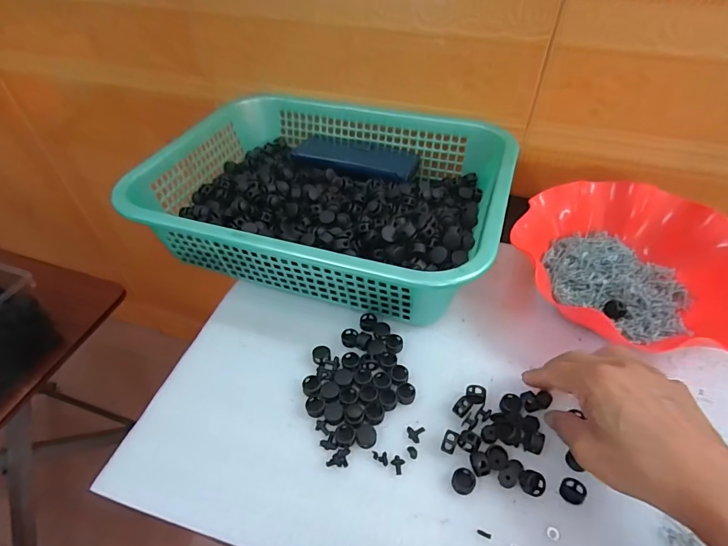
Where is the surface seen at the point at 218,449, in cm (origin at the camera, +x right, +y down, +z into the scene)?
(-12.0, 14.5, 35.1)

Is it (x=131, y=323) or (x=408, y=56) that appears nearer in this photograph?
(x=408, y=56)

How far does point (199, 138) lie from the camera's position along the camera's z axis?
0.55 metres

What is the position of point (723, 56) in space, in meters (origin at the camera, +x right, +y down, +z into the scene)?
(0.370, -0.224, 0.439)

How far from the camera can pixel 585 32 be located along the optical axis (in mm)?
453

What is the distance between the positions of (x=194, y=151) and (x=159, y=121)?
606mm

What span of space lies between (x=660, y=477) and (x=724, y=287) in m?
0.27

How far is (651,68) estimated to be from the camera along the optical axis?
46.2cm

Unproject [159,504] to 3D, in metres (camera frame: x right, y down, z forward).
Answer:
(-0.155, 0.175, 0.322)

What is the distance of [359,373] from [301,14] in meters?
0.45

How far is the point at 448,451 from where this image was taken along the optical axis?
1.127 feet

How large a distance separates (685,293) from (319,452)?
0.40 metres

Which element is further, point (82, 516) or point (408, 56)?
point (82, 516)

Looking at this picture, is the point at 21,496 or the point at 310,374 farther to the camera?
the point at 21,496

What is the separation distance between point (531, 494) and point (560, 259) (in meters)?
0.25

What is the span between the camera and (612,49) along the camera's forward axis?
0.46 metres

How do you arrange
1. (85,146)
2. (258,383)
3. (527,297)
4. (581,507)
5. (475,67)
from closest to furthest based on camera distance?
(581,507) → (258,383) → (527,297) → (475,67) → (85,146)

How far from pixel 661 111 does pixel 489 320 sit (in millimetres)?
321

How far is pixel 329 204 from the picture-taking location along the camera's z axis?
46.5cm

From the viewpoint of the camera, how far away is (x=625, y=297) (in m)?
0.43

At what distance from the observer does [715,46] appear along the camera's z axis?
1.429 ft

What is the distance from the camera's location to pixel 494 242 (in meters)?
0.37

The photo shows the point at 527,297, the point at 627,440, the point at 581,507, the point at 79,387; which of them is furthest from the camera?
the point at 79,387
